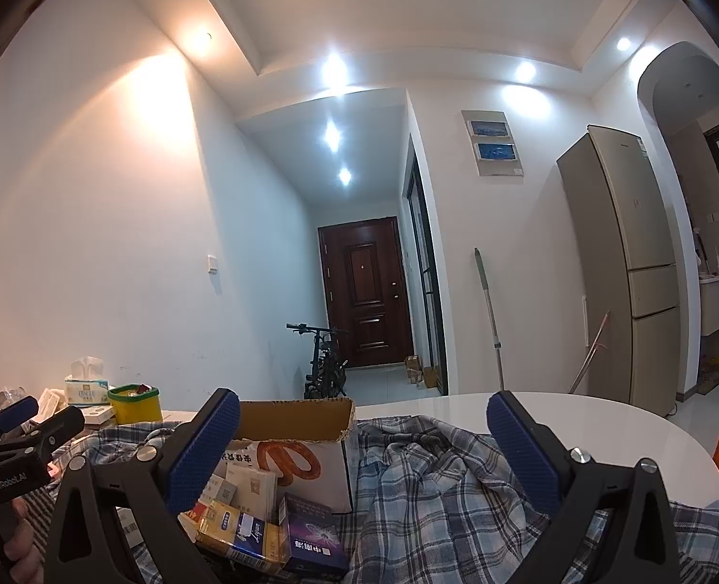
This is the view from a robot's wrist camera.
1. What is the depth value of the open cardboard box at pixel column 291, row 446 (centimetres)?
25.2 centimetres
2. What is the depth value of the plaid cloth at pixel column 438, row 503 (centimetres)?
22.8 centimetres
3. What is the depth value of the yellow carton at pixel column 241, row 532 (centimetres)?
16.1 centimetres
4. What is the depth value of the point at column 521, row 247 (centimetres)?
153.6 centimetres
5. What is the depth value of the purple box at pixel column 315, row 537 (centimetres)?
17.9 centimetres
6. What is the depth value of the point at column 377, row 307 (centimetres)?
427.5 centimetres
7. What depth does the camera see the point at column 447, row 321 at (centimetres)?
172.0 centimetres
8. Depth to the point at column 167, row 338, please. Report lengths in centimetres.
102.5 centimetres
